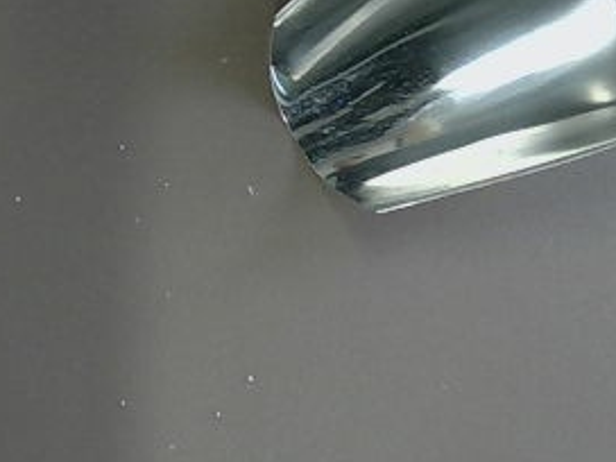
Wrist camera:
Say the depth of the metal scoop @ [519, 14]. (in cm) It's about 31.3 cm away.
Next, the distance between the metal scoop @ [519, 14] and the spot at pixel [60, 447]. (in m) Estimated: 0.205 m.
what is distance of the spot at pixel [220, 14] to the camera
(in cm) It's roughly 33.9 cm from the lens.
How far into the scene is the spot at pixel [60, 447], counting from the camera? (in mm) It's about 356 mm away.
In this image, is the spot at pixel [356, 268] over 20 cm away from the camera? yes
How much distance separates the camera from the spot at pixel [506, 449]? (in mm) Around 357 mm.
